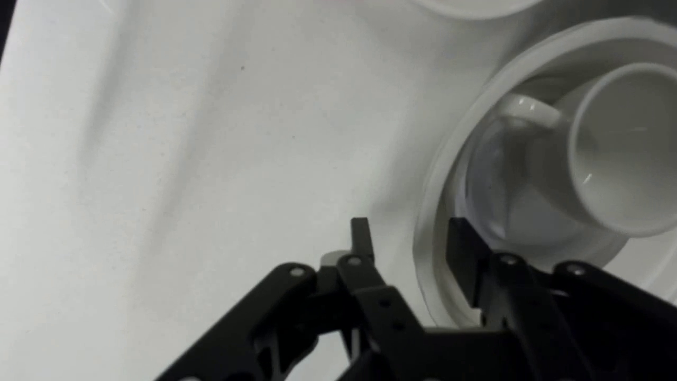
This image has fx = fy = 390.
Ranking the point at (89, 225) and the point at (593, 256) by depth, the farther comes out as the point at (593, 256).
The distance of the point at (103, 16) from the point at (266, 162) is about 9 centimetres.
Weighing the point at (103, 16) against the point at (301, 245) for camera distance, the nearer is the point at (103, 16).
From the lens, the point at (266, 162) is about 18 centimetres away.
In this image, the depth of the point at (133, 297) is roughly 19 centimetres.
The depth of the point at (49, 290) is 18 centimetres.
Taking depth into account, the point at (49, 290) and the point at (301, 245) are 12 centimetres apart.
